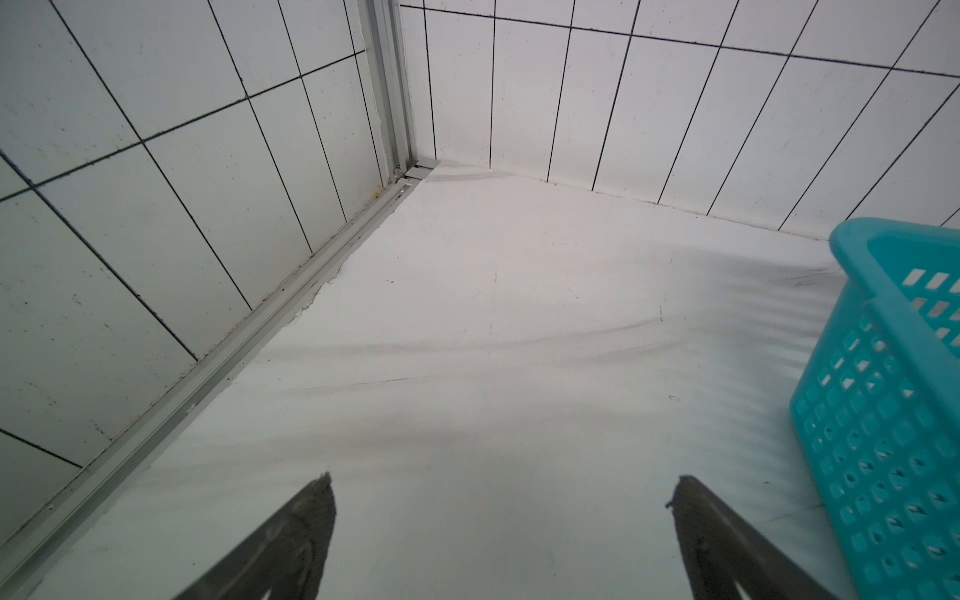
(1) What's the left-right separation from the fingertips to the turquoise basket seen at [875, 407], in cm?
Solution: It's 16.3 cm right.
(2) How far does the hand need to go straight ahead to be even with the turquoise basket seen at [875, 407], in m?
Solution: 0.046 m in the pointing direction.
